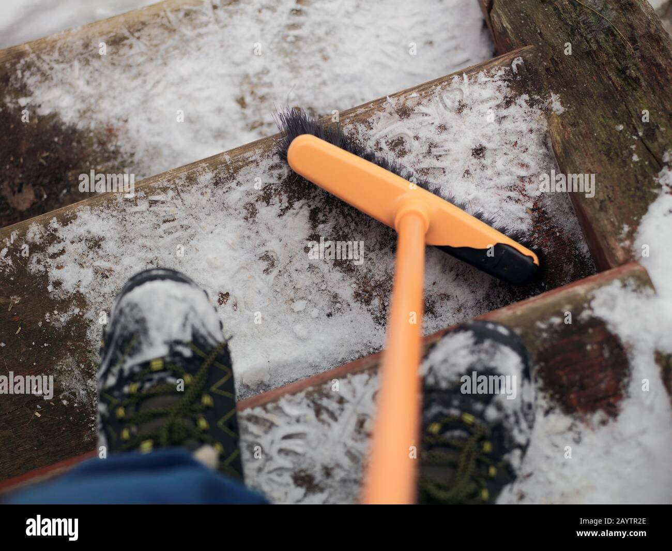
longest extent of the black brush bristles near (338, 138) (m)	0.253
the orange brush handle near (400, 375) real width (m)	0.024
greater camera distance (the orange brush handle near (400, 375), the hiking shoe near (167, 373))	hiking shoe
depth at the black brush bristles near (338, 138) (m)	0.543
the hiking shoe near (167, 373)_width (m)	0.102
